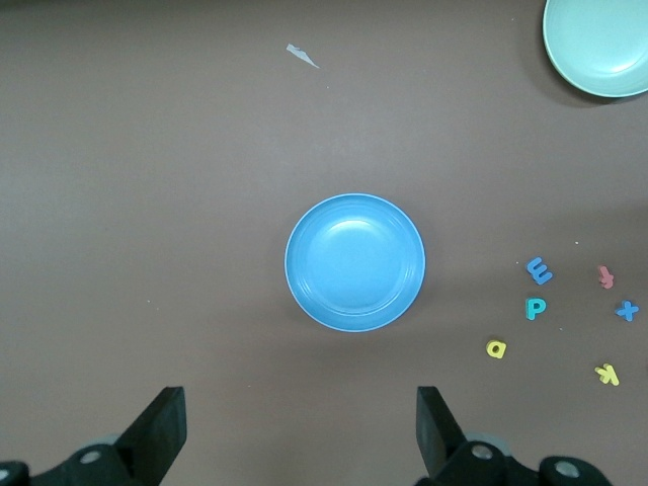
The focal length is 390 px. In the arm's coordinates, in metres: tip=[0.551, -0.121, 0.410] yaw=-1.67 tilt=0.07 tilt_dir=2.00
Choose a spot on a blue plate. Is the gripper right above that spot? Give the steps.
Blue plate: pixel (354, 250)
Spot straight below the gripper: (337, 255)
Offset right in the picture ≈ 0.025 m
Offset up in the picture ≈ 0.008 m
Picture right, in the arm's axes = (cos(yaw), sin(yaw)) = (cos(-1.67), sin(-1.67)) = (-0.099, -0.995)
Picture up, in the arm's axes = (-sin(yaw), cos(yaw)) = (0.995, -0.099)
Move = offset right × picture right + offset up × picture up = 0.025 × (-0.099, -0.995) + 0.008 × (0.995, -0.099) = (0.005, -0.026) m
Target = tip + move = (0.551, -0.121) + (0.005, -0.026) = (0.556, -0.147) m
Distance to move = √(0.005² + (-0.026)²) = 0.026 m
Lined up (within 0.02 m)? 0.026 ≥ 0.02, so no
